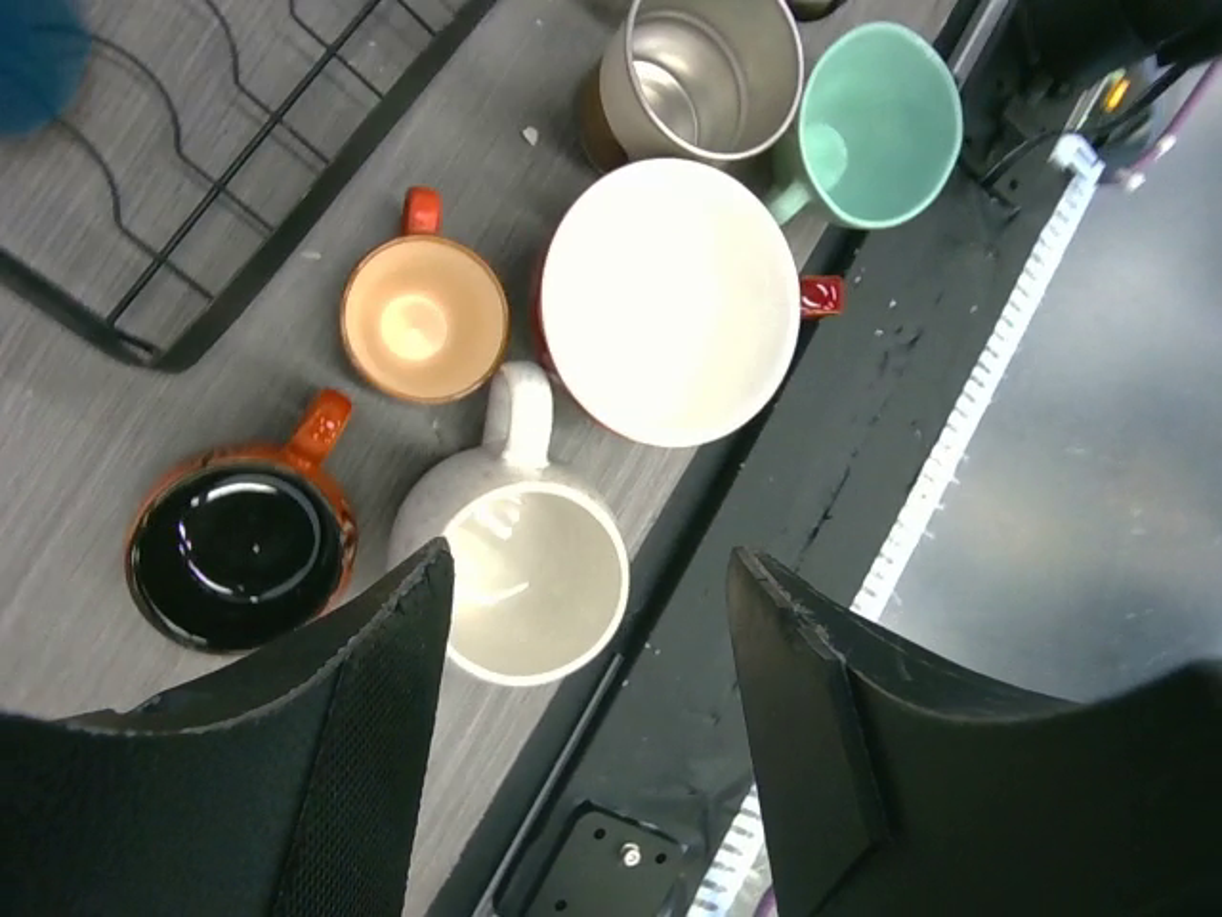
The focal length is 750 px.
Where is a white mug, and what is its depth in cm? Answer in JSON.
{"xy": [537, 543], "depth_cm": 35.5}
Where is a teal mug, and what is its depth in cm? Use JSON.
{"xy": [867, 153], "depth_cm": 39.1}
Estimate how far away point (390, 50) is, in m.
0.316
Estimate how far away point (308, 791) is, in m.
0.073
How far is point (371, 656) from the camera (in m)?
0.093
